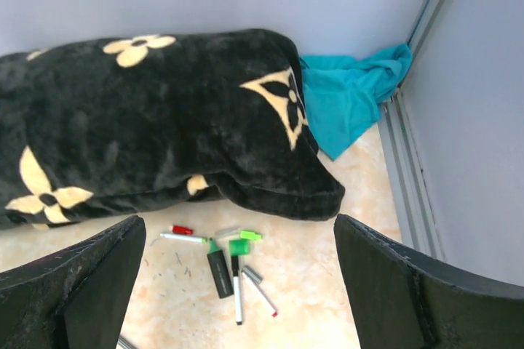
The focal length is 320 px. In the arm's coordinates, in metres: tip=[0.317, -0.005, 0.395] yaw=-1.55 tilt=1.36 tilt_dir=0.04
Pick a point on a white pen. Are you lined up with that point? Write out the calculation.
White pen: pixel (266, 301)
Where the gripper would land, going straight down: (264, 306)
Offset right in the picture ≈ 0.003 m
Offset up in the picture ≈ 0.007 m
Picture right, in the arm's axes = (cos(yaw), sin(yaw)) = (cos(-1.55), sin(-1.55)) = (0.021, -1.000)
Picture up, in the arm's axes = (-sin(yaw), cos(yaw)) = (1.000, 0.021)
Move = offset right × picture right + offset up × picture up = 0.003 × (0.021, -1.000) + 0.007 × (1.000, 0.021) = (0.007, -0.003) m
Target = tip + move = (0.317, -0.005) + (0.007, -0.003) = (0.324, -0.008) m
Length of the move = √(0.007² + (-0.003)²) = 0.008 m
Lined up (within 0.02 m)? 0.008 < 0.02, so yes
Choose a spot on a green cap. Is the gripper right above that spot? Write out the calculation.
Green cap: pixel (238, 245)
Where the gripper would land, going straight down: (264, 306)
Offset right in the picture ≈ -0.041 m
Offset up in the picture ≈ 0.094 m
Picture right, in the arm's axes = (cos(yaw), sin(yaw)) = (cos(-1.55), sin(-1.55)) = (0.021, -1.000)
Picture up, in the arm's axes = (-sin(yaw), cos(yaw)) = (1.000, 0.021)
Move = offset right × picture right + offset up × picture up = -0.041 × (0.021, -1.000) + 0.094 × (1.000, 0.021) = (0.093, 0.043) m
Target = tip + move = (0.317, -0.005) + (0.093, 0.043) = (0.410, 0.038) m
Length of the move = √(0.093² + 0.043²) = 0.102 m
Lined up (within 0.02 m)? 0.102 ≥ 0.02, so no
